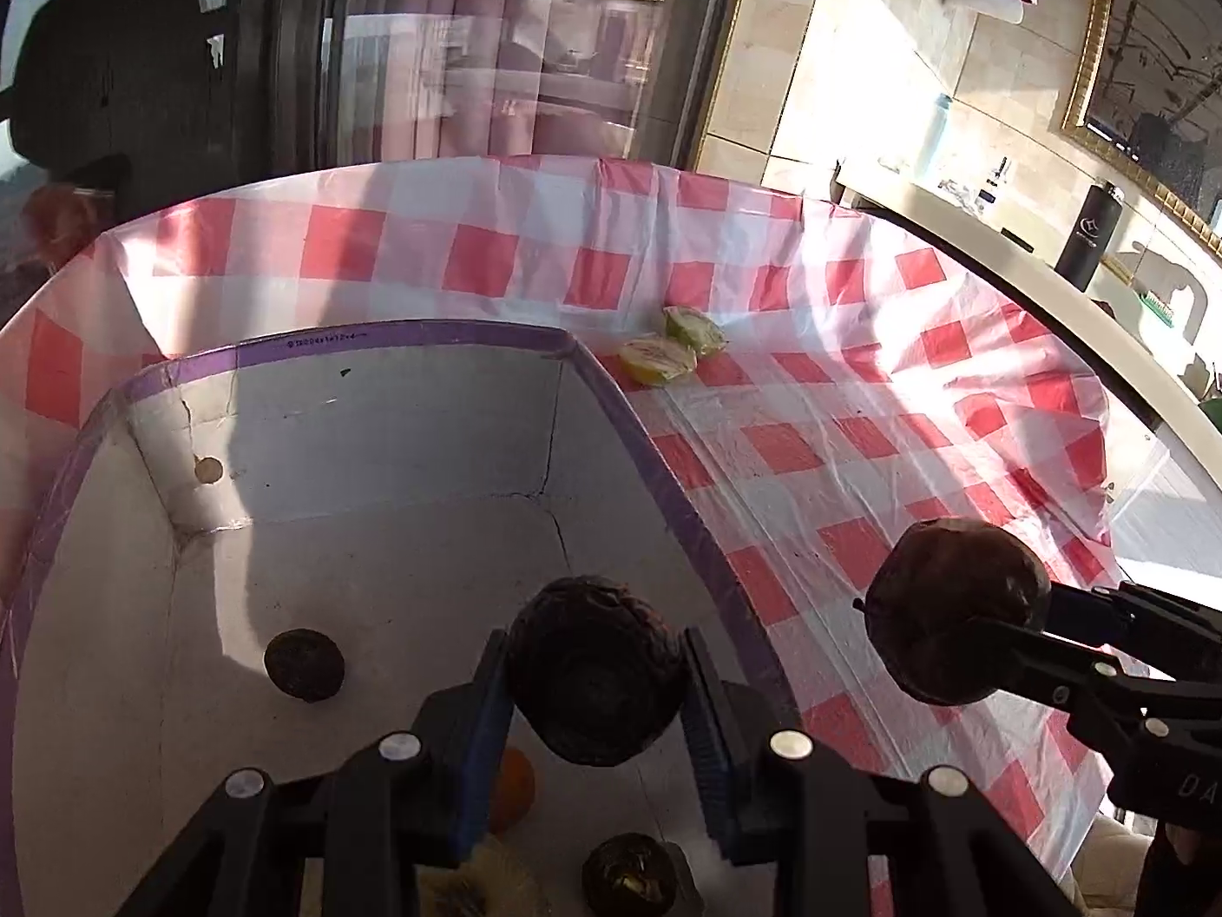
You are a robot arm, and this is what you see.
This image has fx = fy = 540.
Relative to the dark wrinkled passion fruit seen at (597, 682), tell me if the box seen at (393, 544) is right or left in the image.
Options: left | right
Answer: left
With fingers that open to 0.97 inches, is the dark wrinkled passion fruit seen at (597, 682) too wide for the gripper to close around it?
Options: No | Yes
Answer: Yes
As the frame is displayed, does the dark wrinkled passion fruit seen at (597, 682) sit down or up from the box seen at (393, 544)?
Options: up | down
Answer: down
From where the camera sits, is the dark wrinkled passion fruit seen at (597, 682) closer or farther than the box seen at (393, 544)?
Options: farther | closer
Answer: closer
